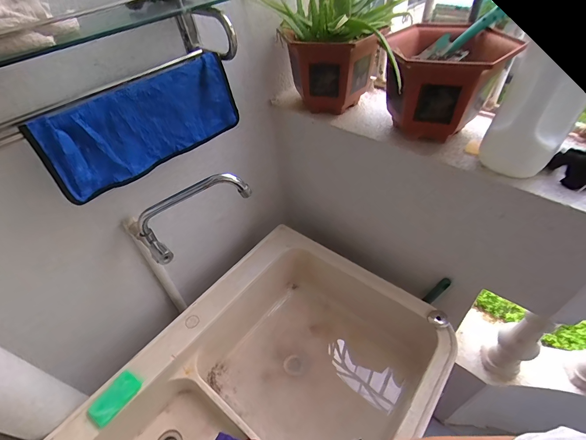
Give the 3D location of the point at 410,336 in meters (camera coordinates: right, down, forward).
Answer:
(0.313, 0.310, 0.828)

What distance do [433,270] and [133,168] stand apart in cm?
77.4

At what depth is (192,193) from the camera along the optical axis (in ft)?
1.92

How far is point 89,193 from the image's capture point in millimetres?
523

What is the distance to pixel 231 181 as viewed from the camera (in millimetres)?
601

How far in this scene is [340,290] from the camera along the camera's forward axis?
3.156 feet

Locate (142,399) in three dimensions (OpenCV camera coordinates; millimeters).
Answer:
(-374, 445, 770)

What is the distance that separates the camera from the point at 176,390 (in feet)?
2.62

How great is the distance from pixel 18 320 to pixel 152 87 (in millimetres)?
553

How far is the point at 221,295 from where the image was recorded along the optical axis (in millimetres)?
877

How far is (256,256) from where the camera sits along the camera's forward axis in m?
0.95

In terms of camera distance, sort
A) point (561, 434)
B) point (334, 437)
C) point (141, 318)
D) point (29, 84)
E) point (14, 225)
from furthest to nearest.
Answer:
1. point (141, 318)
2. point (334, 437)
3. point (14, 225)
4. point (29, 84)
5. point (561, 434)

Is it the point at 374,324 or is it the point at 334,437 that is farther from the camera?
the point at 374,324

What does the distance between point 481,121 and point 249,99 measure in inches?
22.74

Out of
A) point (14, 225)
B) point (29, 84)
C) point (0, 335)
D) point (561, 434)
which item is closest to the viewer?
point (561, 434)

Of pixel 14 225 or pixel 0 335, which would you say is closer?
pixel 14 225

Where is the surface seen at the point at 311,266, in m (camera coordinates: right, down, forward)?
(0.059, 0.148, 0.988)

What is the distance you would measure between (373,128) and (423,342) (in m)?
0.56

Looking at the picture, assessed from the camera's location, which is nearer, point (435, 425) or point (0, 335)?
point (0, 335)

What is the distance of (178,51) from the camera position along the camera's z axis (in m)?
0.63

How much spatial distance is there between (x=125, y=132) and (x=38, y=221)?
228 millimetres

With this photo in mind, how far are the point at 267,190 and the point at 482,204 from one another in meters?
0.61

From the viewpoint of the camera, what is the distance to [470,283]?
776 millimetres
